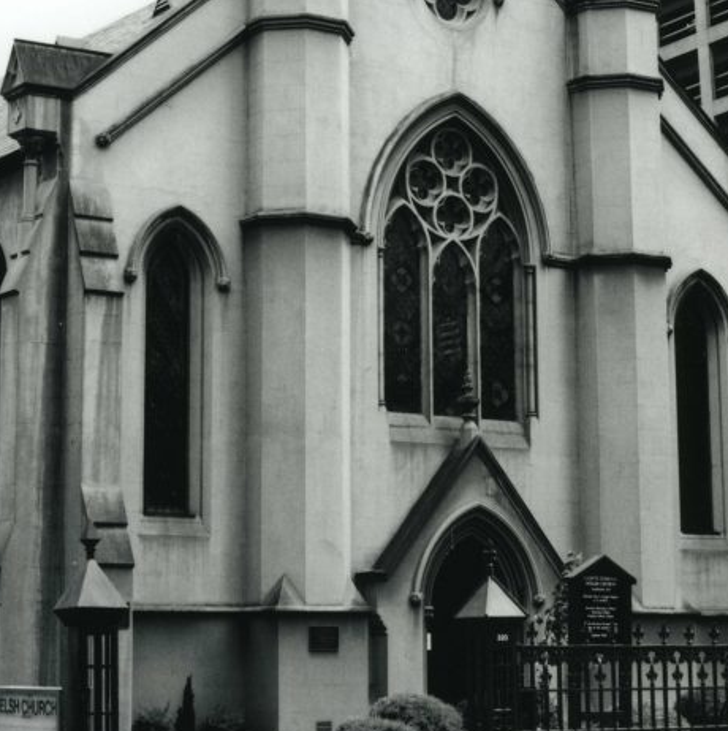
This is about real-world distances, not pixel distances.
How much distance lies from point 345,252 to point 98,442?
4.63 metres

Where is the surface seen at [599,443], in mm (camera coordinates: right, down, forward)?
(3601, 1193, 31621)

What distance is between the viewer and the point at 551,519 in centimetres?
3140

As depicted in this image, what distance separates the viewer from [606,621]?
86.0 ft

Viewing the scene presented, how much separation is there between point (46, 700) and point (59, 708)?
0.49 feet

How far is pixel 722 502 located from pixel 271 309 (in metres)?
8.72

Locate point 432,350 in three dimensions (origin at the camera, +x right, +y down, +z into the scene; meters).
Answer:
(1.03, -0.23, 30.68)

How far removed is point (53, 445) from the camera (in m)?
27.5

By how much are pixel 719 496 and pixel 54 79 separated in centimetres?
1273

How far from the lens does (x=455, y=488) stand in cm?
2963

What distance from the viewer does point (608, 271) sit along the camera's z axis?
105 feet

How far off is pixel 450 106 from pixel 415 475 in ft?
18.6

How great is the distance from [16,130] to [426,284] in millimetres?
6622

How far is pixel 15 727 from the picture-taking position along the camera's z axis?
2015cm

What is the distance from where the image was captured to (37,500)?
27464mm

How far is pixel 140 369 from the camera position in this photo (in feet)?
92.0

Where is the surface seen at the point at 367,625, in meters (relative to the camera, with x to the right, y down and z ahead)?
(0.05, 3.58, 28.64)

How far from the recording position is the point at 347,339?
2922 centimetres
